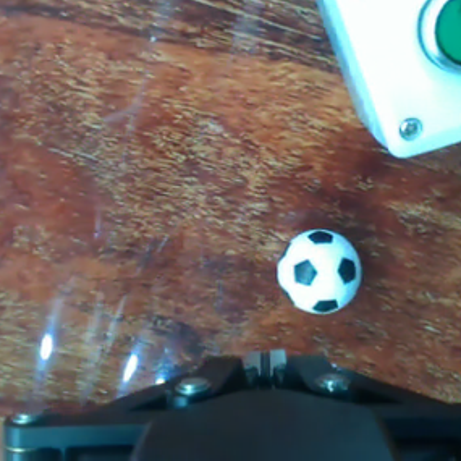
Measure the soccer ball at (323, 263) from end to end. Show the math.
Physical size ≈ 3.6 cm
Edges: (301, 309), (338, 235)
Size in the image = √((338 − 301)² + (309 − 235)²) = 83 px
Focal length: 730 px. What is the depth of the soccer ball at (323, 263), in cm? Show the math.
Distance from the camera = focal length × physical size / size in the image = 730 × 3.6 / 83 = 31.7 cm
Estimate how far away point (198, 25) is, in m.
0.31
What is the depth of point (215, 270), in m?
0.33
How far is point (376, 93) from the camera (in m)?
0.24
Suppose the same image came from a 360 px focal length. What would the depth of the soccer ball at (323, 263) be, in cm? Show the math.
Distance from the camera = focal length × physical size / size in the image = 360 × 3.6 / 83 = 15.6 cm
